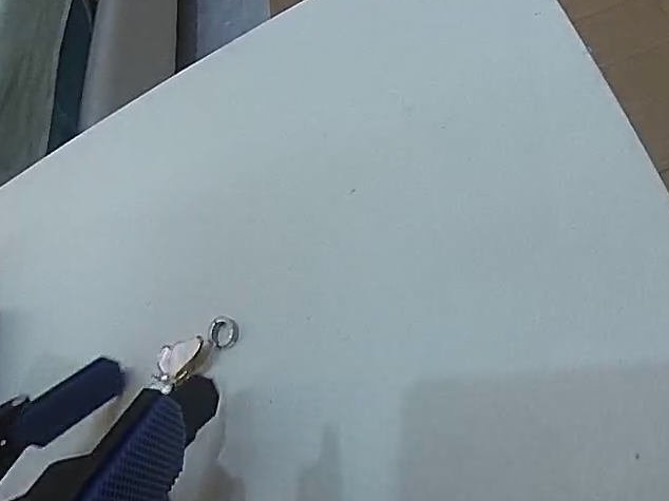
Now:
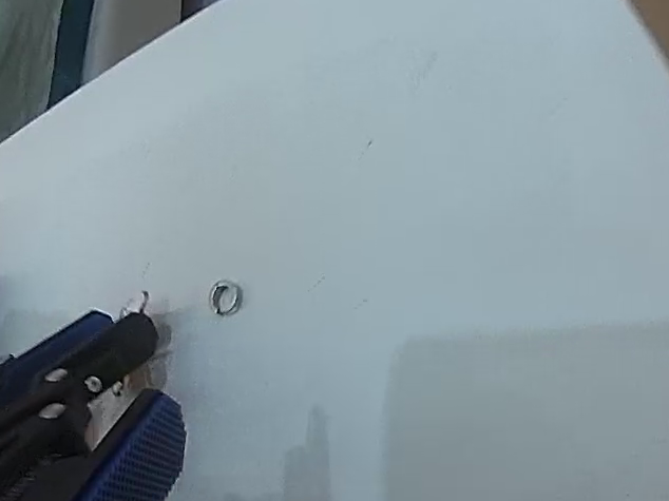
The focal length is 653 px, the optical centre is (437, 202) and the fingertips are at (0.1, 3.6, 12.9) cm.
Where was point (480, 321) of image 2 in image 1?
[468, 355]
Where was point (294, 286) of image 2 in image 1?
[287, 322]
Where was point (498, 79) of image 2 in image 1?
[475, 130]
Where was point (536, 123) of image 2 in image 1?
[510, 171]
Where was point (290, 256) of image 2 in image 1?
[284, 295]
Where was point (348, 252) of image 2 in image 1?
[339, 291]
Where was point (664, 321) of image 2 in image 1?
[641, 354]
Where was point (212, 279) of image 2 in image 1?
[212, 317]
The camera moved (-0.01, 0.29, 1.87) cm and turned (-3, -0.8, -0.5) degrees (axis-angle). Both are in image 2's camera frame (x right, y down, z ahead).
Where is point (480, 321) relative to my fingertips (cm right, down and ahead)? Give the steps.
In image 1: (468, 355)
Lens distortion: small
With the camera's turn undone = (468, 355) rotated by (3, 0.8, 0.5) degrees = (476, 320)
Shift in x = 476 - 480 = -4 px, too small to triangulate
Estimated depth ≈ 19.5 cm
Right of the camera = (x - centre x) · depth / focal length = (480 - 437) · 19.5 / 653 = 1.3 cm
Down from the camera = (y - centre y) · depth / focal length = (321 - 202) · 19.5 / 653 = 3.6 cm
Offset = (right, down, depth) - fingertips = (1.3, 3.6, 19.5) - (0.1, 3.6, 12.9) = (1.2, 0.0, 6.6) cm
Between the fingers? no
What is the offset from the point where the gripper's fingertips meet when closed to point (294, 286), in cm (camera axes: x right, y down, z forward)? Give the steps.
In image 1: (287, 322)
Lens distortion: too large to triangulate
Estimated depth ≈ 22.4 cm
Right of the camera = (x - centre x) · depth / focal length = (294 - 437) · 22.4 / 653 = -4.9 cm
Down from the camera = (y - centre y) · depth / focal length = (286 - 202) · 22.4 / 653 = 2.9 cm
Offset = (right, down, depth) - fingertips = (-4.9, 2.9, 22.4) - (0.1, 3.6, 12.9) = (-5.0, -0.7, 9.5) cm
Between the fingers? no
